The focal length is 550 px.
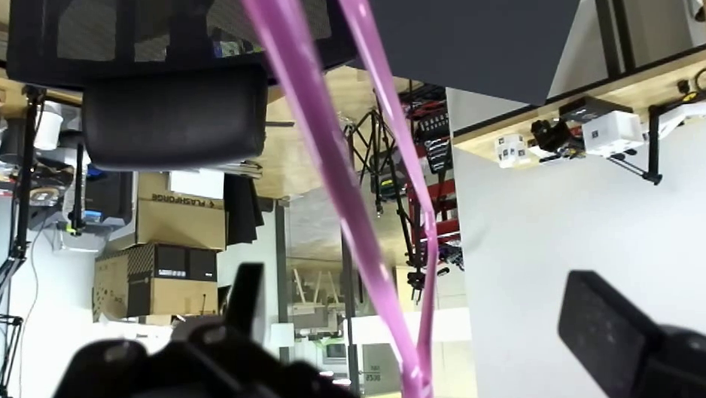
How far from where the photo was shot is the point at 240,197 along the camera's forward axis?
433.7 cm

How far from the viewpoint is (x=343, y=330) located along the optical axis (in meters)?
4.562

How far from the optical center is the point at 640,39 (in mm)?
1975

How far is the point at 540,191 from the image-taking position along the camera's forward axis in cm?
232.5

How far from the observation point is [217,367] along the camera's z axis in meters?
0.102

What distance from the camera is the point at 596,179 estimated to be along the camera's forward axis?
86.64 inches

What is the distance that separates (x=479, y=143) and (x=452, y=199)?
1.361 m

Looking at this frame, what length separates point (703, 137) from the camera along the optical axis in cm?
202.2

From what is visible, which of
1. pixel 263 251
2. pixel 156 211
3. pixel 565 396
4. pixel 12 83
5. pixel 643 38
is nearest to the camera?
pixel 12 83

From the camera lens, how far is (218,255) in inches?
157.44

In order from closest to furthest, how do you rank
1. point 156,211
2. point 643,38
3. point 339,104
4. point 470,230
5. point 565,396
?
point 643,38, point 565,396, point 470,230, point 339,104, point 156,211

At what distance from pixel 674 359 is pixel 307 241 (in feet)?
15.631

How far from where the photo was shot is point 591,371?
148 millimetres

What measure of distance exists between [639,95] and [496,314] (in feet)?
3.424

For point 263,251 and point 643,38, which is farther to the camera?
point 263,251

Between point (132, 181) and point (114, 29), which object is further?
point (132, 181)

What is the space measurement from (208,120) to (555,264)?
184.1 cm

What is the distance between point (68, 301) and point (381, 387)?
2.426m

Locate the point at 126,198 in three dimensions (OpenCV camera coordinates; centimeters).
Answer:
(-147.0, -0.3, 348.0)

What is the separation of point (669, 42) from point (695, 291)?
847 millimetres

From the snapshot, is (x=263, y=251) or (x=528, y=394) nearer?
(x=528, y=394)

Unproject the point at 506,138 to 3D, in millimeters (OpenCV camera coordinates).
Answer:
(539, -212, 2009)

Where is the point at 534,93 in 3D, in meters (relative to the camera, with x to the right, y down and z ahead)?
(0.332, -0.194, 1.060)
